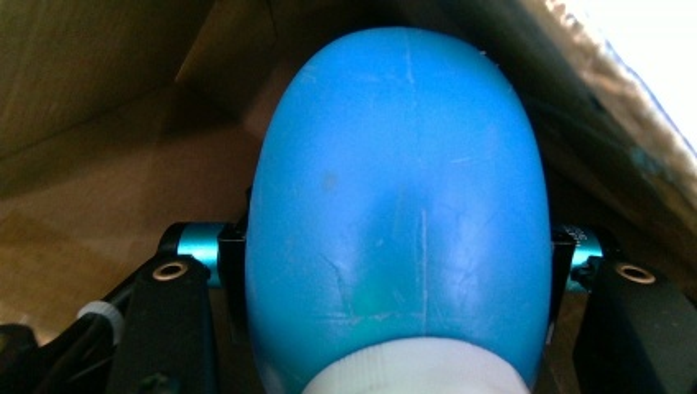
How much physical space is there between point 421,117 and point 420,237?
0.074 ft

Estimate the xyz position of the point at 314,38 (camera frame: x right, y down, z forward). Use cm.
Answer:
(-1.8, -8.6, 19.2)

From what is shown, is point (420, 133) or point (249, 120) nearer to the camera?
point (420, 133)

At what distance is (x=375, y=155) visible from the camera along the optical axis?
0.215ft

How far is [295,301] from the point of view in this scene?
6.4 cm

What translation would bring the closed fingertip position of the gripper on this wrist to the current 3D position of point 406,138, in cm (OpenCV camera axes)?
(0.1, -1.8, -4.8)

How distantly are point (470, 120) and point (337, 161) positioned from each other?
0.088 ft

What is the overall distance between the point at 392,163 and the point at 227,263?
0.153ft

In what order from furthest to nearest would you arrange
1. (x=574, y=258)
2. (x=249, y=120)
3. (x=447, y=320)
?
(x=249, y=120) → (x=574, y=258) → (x=447, y=320)

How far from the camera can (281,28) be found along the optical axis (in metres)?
0.190

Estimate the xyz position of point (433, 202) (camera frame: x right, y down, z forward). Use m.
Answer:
(0.015, 0.001, 0.064)

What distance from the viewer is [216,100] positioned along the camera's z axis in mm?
205

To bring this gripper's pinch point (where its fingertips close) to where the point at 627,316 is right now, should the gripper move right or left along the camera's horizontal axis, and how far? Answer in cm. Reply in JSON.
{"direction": "right", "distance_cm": 3.9}

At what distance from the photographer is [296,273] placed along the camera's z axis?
0.212 ft

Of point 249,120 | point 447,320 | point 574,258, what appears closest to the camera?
point 447,320

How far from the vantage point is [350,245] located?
63 mm

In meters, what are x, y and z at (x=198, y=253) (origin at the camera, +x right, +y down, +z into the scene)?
(-0.035, 0.013, 0.082)

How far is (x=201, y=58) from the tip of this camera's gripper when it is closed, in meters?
0.148

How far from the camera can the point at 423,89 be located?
0.227 feet

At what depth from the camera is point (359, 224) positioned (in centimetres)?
6.3

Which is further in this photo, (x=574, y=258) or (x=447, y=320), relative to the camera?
(x=574, y=258)

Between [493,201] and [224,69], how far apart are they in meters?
0.179

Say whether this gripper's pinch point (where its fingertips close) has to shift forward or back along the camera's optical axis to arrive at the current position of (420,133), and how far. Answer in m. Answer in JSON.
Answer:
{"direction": "back", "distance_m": 0.047}

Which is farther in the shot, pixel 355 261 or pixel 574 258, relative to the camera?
pixel 574 258

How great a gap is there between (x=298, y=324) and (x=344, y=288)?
11mm

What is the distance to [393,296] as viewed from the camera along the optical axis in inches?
2.39
